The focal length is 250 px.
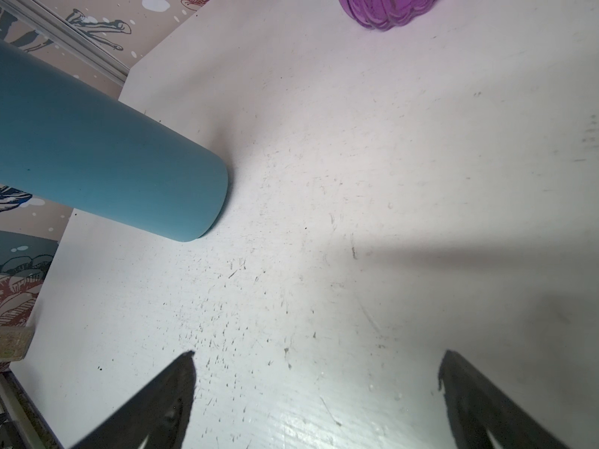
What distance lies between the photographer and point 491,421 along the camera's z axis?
0.064 m

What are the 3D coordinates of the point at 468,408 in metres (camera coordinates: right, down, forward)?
(0.053, 0.054, 0.075)

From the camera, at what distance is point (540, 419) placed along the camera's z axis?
9.8 cm

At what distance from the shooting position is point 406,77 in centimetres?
18.5

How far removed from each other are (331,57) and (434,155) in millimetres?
153

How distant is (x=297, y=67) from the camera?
10.76 inches

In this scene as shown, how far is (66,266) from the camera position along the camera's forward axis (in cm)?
53.3

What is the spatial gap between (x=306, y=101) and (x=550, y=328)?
0.237 metres

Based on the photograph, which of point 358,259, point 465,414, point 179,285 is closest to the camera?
point 465,414

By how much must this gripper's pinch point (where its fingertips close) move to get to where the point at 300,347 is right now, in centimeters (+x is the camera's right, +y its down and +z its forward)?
(-0.6, 3.0, 8.1)

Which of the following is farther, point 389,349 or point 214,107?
point 214,107

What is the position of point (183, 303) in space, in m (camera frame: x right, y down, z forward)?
(-0.118, 0.075, 0.271)

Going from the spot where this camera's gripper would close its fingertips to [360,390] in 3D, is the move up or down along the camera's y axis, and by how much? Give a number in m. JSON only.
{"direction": "down", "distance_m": 0.040}

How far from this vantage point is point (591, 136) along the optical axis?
111mm

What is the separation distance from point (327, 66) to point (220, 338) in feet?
0.840

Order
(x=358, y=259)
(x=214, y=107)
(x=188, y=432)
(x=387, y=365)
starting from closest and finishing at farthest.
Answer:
(x=387, y=365), (x=358, y=259), (x=188, y=432), (x=214, y=107)

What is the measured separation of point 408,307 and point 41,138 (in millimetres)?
248

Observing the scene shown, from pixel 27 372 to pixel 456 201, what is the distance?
70.0 centimetres

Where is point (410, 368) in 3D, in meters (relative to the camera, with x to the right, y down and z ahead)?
(0.060, 0.072, 0.132)

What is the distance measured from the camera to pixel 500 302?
0.381 ft

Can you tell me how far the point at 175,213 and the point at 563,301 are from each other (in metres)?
0.274

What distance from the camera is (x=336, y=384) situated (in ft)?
0.503

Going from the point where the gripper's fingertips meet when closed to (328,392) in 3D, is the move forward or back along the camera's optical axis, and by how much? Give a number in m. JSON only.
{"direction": "forward", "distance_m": 0.060}

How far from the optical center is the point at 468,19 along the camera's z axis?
16.8 centimetres

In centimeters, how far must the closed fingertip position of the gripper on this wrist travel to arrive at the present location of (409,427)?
7.5

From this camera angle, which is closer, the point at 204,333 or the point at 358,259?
the point at 358,259

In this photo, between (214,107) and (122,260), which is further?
(122,260)
